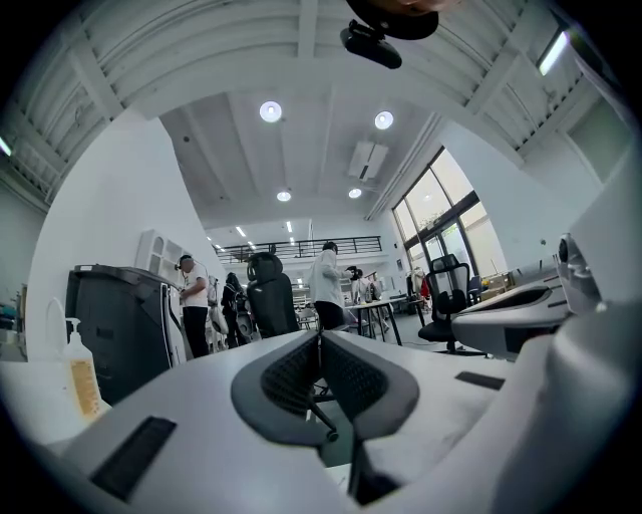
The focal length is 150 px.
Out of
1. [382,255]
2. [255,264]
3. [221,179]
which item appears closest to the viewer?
[255,264]

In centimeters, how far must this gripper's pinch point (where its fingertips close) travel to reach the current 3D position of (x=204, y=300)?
208.1

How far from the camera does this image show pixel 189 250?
229.7cm

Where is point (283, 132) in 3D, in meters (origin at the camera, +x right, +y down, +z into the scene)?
(-1.188, -4.037, 4.009)

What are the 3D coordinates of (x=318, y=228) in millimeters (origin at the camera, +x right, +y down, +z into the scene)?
(-82, -1328, 6959)

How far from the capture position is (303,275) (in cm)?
637.3

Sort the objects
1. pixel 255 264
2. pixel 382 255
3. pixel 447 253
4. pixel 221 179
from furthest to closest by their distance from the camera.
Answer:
pixel 382 255 → pixel 221 179 → pixel 447 253 → pixel 255 264

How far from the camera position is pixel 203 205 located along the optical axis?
5803 mm

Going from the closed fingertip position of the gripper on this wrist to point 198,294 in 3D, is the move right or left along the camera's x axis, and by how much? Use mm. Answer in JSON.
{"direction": "left", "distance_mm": 1457}

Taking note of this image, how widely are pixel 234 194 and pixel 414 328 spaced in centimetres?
799.3

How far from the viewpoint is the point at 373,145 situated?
13.622 ft

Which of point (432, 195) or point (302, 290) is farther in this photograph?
point (302, 290)

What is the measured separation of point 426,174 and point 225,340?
7912 mm

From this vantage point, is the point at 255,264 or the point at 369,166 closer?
the point at 255,264

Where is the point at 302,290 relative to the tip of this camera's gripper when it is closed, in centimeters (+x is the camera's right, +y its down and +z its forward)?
(-74.1, 133.9, 602.3)

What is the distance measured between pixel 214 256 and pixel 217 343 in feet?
6.888

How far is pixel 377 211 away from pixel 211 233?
804.0 centimetres

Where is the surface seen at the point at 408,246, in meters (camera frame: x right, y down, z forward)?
(3.567, -0.422, 5.601)

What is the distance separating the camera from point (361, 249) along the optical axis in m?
7.012

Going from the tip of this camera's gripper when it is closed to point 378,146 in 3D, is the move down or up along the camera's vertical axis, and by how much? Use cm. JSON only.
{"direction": "up", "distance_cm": 370.0}

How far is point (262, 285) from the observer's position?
0.859 meters

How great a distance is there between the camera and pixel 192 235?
2.438 meters

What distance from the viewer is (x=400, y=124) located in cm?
369.1

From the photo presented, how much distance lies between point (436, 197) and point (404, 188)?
1610 mm

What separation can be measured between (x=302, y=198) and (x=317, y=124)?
3352 mm

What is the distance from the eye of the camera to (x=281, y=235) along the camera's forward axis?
6.958m
